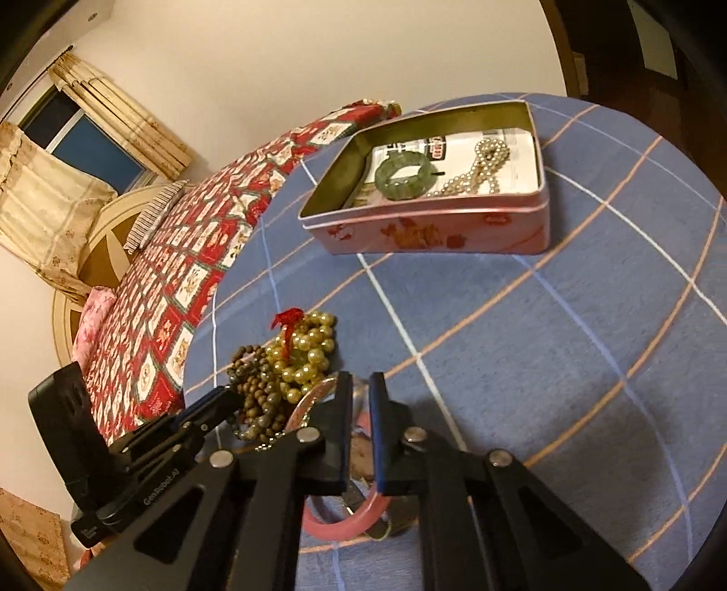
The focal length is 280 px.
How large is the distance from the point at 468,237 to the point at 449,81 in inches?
53.17

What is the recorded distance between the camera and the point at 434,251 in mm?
193

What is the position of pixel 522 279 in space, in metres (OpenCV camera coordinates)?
(0.103, -0.019, 0.148)

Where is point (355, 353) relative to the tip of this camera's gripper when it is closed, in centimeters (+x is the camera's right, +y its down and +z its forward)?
(-0.1, -0.7, 5.9)

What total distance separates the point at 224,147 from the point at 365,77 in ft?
4.813

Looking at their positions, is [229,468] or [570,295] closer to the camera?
[229,468]

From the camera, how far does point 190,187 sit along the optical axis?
1482mm

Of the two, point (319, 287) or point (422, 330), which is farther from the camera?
point (319, 287)

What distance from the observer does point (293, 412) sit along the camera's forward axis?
17.6 cm

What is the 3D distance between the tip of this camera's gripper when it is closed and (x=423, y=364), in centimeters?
4.9

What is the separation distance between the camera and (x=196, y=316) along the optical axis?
0.370 m

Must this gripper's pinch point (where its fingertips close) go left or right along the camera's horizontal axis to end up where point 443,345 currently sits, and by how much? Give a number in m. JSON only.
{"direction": "right", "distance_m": 0.051}

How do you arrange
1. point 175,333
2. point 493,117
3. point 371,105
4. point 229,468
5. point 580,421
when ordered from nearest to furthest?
1. point 229,468
2. point 580,421
3. point 493,117
4. point 175,333
5. point 371,105

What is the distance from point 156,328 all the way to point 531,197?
22.42 inches

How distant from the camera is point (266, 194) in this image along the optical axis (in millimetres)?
423

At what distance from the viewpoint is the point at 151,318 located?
18.98 inches

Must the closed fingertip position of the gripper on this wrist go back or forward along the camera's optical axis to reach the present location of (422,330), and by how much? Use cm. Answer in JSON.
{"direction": "forward", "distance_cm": 4.1}

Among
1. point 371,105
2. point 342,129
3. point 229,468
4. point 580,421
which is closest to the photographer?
point 229,468

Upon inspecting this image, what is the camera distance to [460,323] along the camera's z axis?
15.8 cm

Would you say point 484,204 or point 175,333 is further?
point 175,333

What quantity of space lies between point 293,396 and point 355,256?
0.126m

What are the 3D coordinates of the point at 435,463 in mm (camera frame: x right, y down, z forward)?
(23, 43, 67)

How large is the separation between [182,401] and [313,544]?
0.988 feet

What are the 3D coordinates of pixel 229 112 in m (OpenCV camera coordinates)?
(-0.973, -1.534, 1.590)

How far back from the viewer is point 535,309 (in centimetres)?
13.5

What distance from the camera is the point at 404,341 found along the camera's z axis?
173 millimetres

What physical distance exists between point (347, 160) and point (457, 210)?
0.174 m
